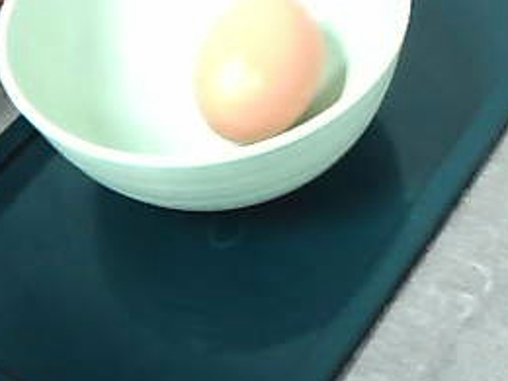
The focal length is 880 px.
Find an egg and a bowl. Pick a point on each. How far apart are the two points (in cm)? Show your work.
Egg: pixel (260, 57), depth ≈ 29.7 cm
Bowl: pixel (110, 12), depth ≈ 32.4 cm
Gap across the image ≈ 6.1 cm
Depth gap = 32.4 − 29.7 = 2.7 cm
Total distance = √(gap across the image² + depth gap²) = √(6.1² + 2.7²) = 6.7 cm
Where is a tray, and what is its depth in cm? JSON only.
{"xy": [139, 338], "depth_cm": 29.0}
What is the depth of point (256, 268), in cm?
30.1
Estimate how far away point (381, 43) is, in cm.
28.9
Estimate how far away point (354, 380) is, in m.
0.280
